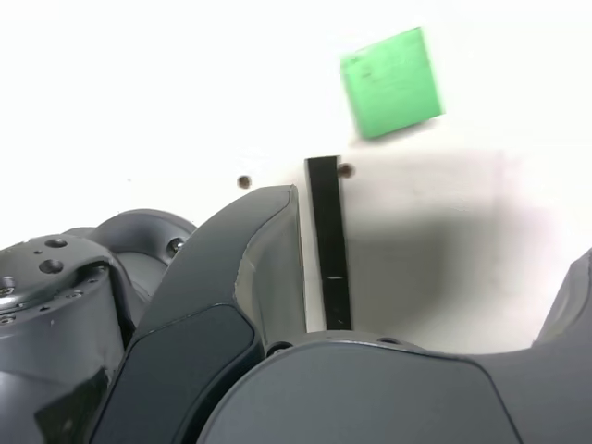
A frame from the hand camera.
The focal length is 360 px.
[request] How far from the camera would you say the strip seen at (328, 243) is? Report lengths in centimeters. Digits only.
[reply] 23.6
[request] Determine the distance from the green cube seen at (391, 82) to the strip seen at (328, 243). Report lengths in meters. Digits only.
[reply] 0.108
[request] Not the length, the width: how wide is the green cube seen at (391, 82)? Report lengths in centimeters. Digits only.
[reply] 3.9
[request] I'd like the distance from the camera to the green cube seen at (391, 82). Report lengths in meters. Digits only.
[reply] 0.165
